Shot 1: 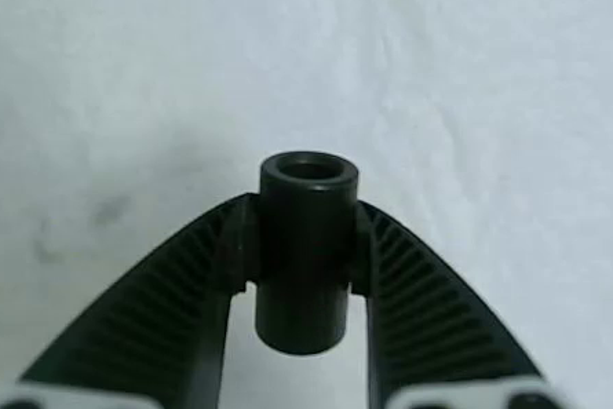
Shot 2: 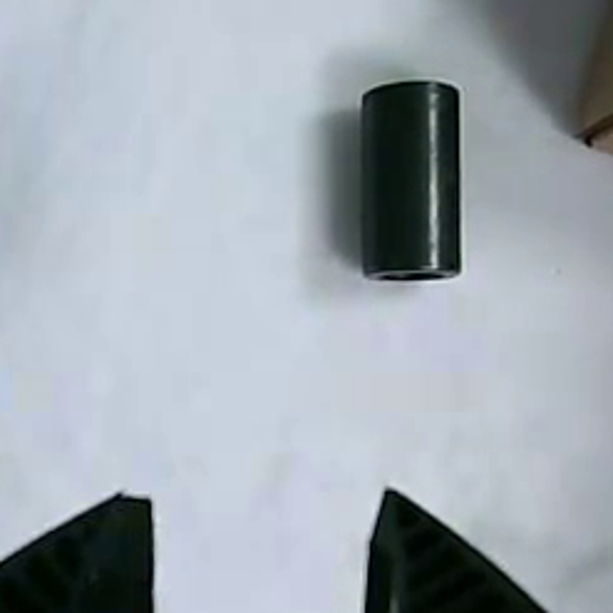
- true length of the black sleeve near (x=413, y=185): 3.7 cm
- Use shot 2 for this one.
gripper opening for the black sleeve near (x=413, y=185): 1.9 cm
